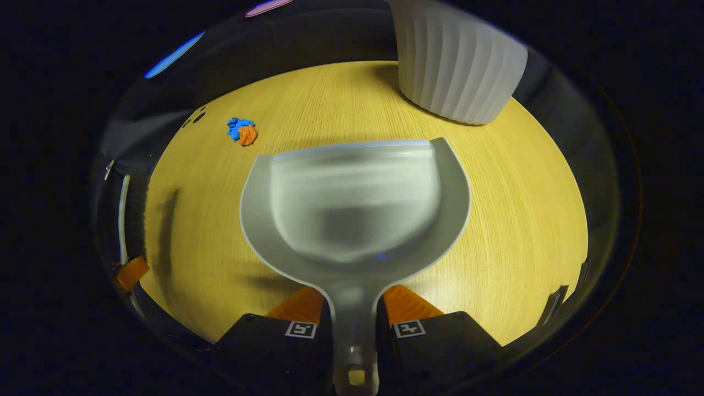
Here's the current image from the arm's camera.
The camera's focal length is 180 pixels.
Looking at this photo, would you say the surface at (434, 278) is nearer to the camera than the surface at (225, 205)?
Yes
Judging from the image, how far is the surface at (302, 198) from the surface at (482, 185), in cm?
20.7 cm
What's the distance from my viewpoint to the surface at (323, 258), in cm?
15.2 cm
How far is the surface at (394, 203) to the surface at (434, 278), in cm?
9.1 cm
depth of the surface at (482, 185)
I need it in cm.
17.0 cm
